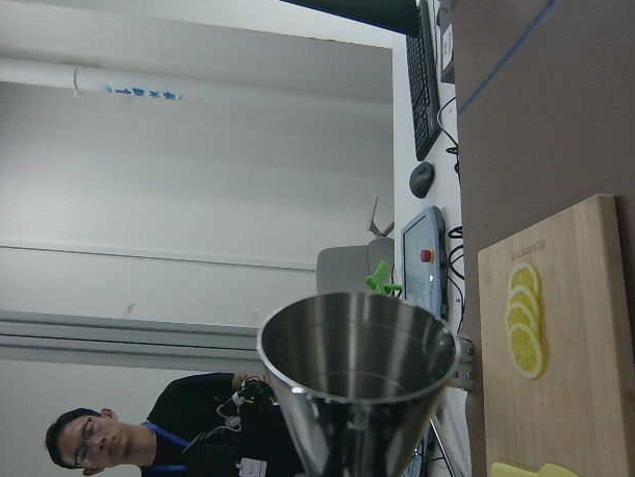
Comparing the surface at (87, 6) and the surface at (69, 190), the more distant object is the surface at (69, 190).
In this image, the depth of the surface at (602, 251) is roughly 1.4 feet.
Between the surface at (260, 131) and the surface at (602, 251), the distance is 8.2 feet.
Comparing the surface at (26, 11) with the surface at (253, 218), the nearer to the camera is the surface at (26, 11).
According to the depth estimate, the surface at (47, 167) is 8.4 feet from the camera.
